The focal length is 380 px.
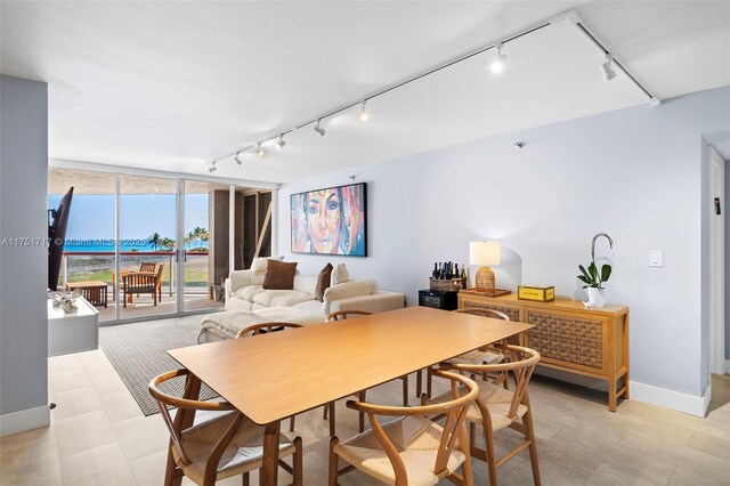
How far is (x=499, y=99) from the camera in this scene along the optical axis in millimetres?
3025

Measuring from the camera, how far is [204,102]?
311cm

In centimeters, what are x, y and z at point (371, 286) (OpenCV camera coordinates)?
(8, 56, 485)

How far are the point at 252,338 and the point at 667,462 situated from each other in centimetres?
258

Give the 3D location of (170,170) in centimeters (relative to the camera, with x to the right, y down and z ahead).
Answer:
(-318, -119, 618)

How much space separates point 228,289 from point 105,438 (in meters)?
4.01

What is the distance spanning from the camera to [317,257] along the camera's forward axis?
21.4ft

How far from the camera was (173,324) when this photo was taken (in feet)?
19.2

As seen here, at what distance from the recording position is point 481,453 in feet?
6.59

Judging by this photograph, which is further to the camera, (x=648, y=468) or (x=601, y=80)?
(x=601, y=80)

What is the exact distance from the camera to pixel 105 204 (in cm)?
602

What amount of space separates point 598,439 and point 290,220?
582cm

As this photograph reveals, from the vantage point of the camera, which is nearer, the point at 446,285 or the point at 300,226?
the point at 446,285

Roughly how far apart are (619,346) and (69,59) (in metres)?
4.53

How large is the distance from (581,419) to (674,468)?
64cm

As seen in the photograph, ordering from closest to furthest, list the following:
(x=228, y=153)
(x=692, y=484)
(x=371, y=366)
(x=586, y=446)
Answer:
(x=371, y=366) → (x=692, y=484) → (x=586, y=446) → (x=228, y=153)

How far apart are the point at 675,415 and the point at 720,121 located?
2.22m

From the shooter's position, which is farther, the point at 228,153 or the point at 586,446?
the point at 228,153

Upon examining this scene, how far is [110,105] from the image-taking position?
318cm

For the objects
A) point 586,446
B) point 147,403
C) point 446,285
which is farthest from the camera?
point 446,285

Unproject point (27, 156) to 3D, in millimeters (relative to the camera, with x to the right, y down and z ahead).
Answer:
(-2384, -609, 2672)

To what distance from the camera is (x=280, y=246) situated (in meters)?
7.55

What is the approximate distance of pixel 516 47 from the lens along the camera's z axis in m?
2.23
